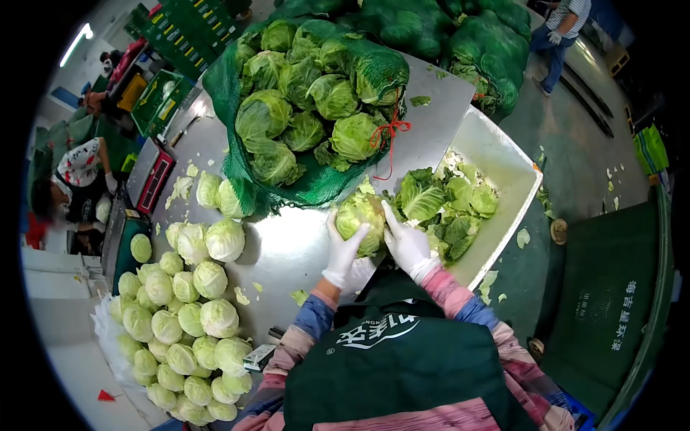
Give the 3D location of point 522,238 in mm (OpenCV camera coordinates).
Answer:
(1211, 139, 1244)

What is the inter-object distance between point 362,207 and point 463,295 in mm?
250

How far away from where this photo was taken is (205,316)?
1.593ft

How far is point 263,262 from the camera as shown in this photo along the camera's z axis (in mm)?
625

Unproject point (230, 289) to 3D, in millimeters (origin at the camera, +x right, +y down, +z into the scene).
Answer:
(-409, 230, 619)

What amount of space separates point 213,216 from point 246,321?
382 millimetres

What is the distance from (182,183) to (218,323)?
0.580 m

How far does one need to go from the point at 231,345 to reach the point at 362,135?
2.277 ft

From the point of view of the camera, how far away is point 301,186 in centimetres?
63.0

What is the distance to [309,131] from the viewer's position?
559 millimetres

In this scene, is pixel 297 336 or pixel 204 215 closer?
pixel 297 336

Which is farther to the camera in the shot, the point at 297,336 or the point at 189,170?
the point at 189,170

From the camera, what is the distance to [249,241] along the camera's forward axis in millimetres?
635

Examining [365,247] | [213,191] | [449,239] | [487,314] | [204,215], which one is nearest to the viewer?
[487,314]

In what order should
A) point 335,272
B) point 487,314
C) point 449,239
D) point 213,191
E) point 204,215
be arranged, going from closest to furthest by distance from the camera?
1. point 487,314
2. point 335,272
3. point 213,191
4. point 204,215
5. point 449,239

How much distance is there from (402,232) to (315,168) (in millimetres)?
360

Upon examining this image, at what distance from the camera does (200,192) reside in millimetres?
570

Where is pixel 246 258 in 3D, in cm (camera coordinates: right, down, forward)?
(-34.1, 12.2, 63.1)

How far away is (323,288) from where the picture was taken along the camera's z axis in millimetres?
401

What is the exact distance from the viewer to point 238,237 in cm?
57.0

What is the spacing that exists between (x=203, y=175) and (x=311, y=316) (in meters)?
0.700

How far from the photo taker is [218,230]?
52.3 cm

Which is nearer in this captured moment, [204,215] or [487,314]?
[487,314]
